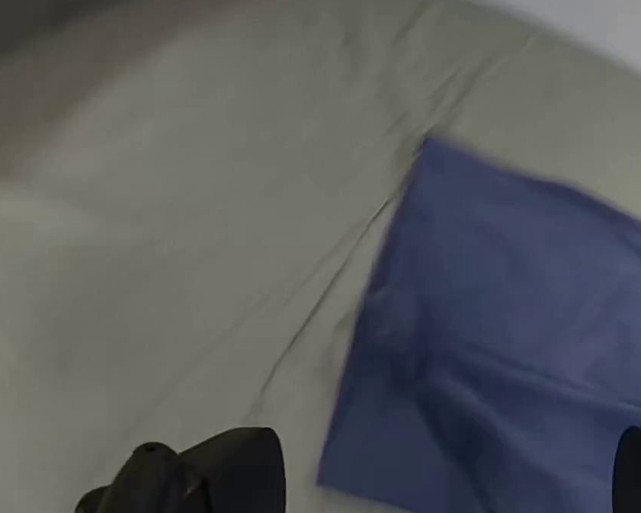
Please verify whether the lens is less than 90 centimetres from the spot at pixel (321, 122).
Yep.

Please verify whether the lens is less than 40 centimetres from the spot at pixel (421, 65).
Nope.

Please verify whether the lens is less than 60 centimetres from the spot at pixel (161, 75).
Yep.

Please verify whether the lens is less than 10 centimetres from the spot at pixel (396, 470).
Nope.

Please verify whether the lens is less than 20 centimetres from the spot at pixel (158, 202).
Nope.

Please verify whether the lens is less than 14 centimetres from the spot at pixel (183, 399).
Nope.

